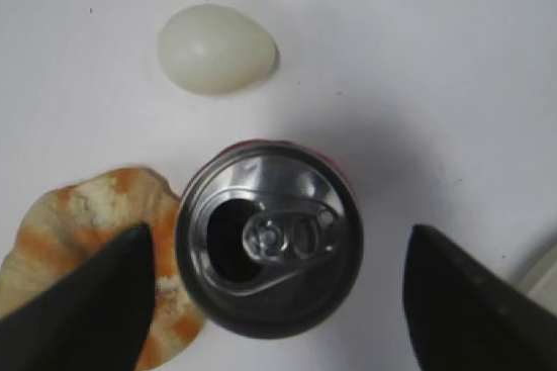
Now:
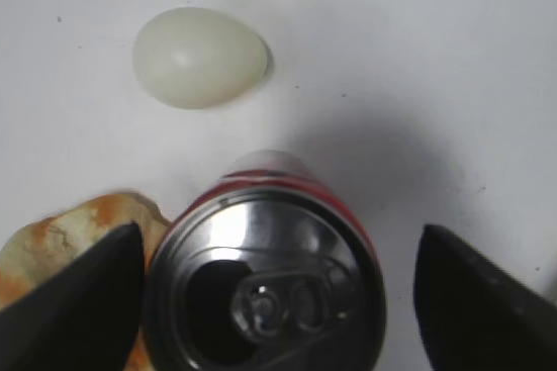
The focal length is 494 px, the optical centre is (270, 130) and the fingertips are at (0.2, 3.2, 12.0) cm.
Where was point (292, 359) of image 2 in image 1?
[289, 280]
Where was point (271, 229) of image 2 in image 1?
[278, 177]
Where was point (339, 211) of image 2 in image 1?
[332, 168]
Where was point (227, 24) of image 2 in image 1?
[242, 22]
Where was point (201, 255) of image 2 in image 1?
[222, 194]
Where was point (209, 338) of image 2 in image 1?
[224, 261]
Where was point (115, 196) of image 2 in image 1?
[132, 169]
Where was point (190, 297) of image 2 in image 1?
[210, 230]
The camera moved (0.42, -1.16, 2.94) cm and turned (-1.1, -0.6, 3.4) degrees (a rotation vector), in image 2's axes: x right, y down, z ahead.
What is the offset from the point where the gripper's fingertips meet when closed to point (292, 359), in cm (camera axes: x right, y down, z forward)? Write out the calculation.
Same point in image 1: (289, 280)
Lens distortion: small
Corrected for the turn = (289, 280) rotated by (1.1, 0.6, -3.4) degrees = (303, 268)
Disparity in y = 268 - 359 = -91 px
Pixels from centre = 268 - 130 = 138 px
Depth = (focal length * move down - pixels from centre * move ahead) / disparity = (494 * (-1.16) - 138 * 2.94) / (-91) = (-573.04 - 405.72) / (-91) = -978.76 / (-91) = 10.8 cm
Right of the camera = (x - centre x) * depth / focal length = (292 - 270) * 10.8 / 494 = 0.5 cm
Down from the camera = (y - centre y) * depth / focal length = (359 - 130) * 10.8 / 494 = 5.0 cm
Offset = (right, down, depth) - fingertips = (0.5, 5.0, 10.8) - (0.2, 3.2, 12.0) = (0.3, 1.8, -1.2) cm
Would the fingertips close on that exact spot? maybe
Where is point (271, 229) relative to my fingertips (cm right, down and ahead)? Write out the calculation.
Same point in image 1: (278, 177)
Lens distortion: small
Corrected for the turn = (278, 177) rotated by (1.1, 0.6, -3.4) degrees = (286, 167)
Disparity in y = 167 - 229 = -62 px
Pixels from centre = 167 - 130 = 37 px
Depth = (focal length * move down - pixels from centre * move ahead) / disparity = (494 * (-1.16) - 37 * 2.94) / (-62) = (-573.04 - 108.78) / (-62) = -681.82 / (-62) = 11.0 cm
Right of the camera = (x - centre x) * depth / focal length = (271 - 270) * 11.0 / 494 = 0.0 cm
Down from the camera = (y - centre y) * depth / focal length = (229 - 130) * 11.0 / 494 = 2.2 cm
Offset = (right, down, depth) - fingertips = (0.0, 2.2, 11.0) - (0.2, 3.2, 12.0) = (-0.2, -1.0, -1.0) cm
Would the fingertips close on that exact spot? maybe
